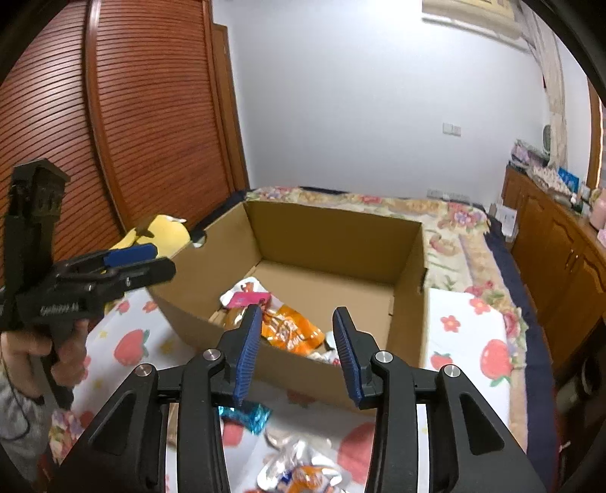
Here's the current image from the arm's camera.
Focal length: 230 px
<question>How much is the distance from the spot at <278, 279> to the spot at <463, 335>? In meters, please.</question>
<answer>Looks like 0.33 meters.</answer>
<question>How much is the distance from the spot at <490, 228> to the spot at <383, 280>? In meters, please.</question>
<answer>Looks like 1.06 meters.</answer>
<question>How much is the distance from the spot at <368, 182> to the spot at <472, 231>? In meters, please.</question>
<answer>Looks like 1.21 meters.</answer>
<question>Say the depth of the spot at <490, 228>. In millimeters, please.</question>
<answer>927 millimeters from the camera.</answer>
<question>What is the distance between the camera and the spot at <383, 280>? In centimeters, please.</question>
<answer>Somewhere near 38 centimeters.</answer>
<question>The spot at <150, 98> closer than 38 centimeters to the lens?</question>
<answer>no</answer>
